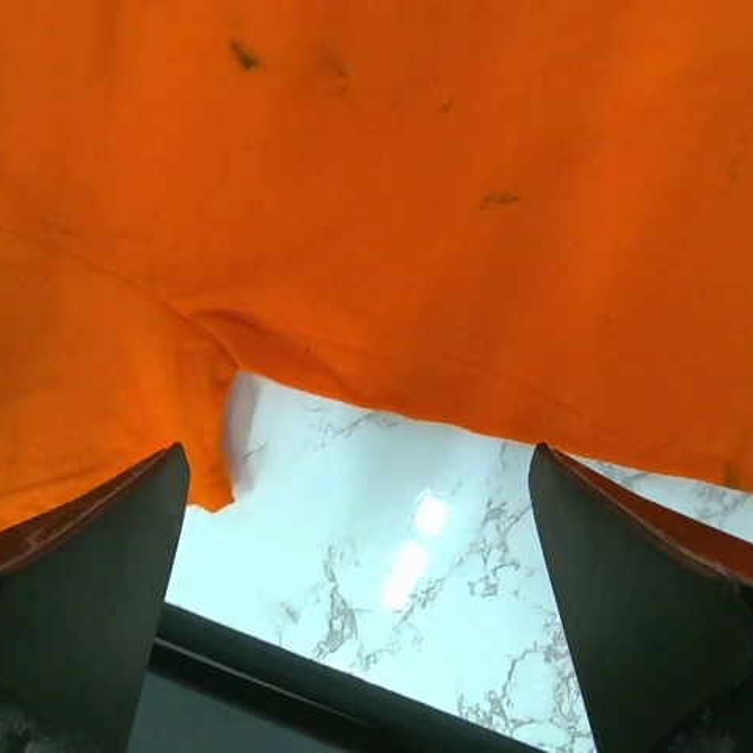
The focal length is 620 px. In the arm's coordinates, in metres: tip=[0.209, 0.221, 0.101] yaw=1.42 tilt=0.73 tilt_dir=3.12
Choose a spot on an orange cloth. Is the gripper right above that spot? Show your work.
Orange cloth: pixel (567, 223)
Where the gripper would land: (383, 399)
Error right in the image ≈ 0.066 m
Error up in the image ≈ 0.065 m
Image right, in the arm's axes = (cos(yaw), sin(yaw)) = (cos(1.42), sin(1.42)) = (0.150, 0.989)
Image up, in the arm's axes = (-sin(yaw), cos(yaw)) = (-0.989, 0.150)
Move = error right × image right + error up × image up = 0.066 × (0.150, 0.989) + 0.065 × (-0.989, 0.150) = (-0.054, 0.075) m
Goal = tip + move = (0.209, 0.221) + (-0.054, 0.075) = (0.155, 0.296) m
Length of the move = √((-0.054)² + 0.075²) = 0.092 m
Lined up (within 0.02 m)? 0.092 ≥ 0.02, so no
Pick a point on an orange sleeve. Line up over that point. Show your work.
Orange sleeve: pixel (27, 375)
Where the gripper would land: (383, 399)
Error right in the image ≈ -0.146 m
Error up in the image ≈ 0.007 m
Image right, in the arm's axes = (cos(yaw), sin(yaw)) = (cos(1.42), sin(1.42)) = (0.150, 0.989)
Image up, in the arm's axes = (-sin(yaw), cos(yaw)) = (-0.989, 0.150)
Move = error right × image right + error up × image up = -0.146 × (0.150, 0.989) + 0.007 × (-0.989, 0.150) = (-0.029, -0.143) m
Goal = tip + move = (0.209, 0.221) + (-0.029, -0.143) = (0.180, 0.078) m
Length of the move = √((-0.029)² + (-0.143)²) = 0.146 m
Already lined up (within 0.02 m)? 0.146 ≥ 0.02, so no
